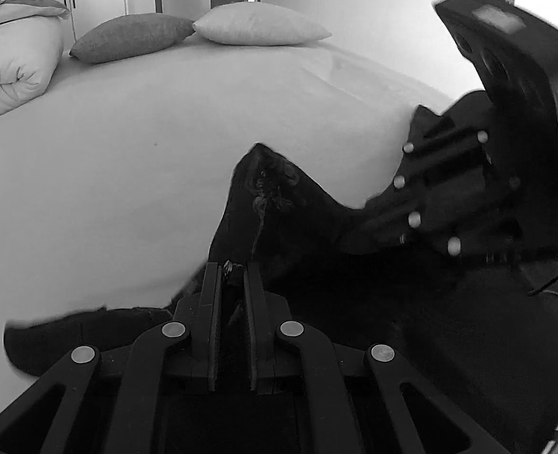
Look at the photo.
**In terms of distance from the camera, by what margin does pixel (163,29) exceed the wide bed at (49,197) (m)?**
~0.352 meters

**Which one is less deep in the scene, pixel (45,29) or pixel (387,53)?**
Pixel (45,29)

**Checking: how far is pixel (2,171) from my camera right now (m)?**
~0.318 meters

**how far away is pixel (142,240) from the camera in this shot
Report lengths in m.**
~0.285 meters

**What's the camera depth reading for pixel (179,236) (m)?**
~0.296 meters

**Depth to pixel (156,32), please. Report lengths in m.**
~0.644 meters

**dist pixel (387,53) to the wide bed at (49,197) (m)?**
~2.040 meters

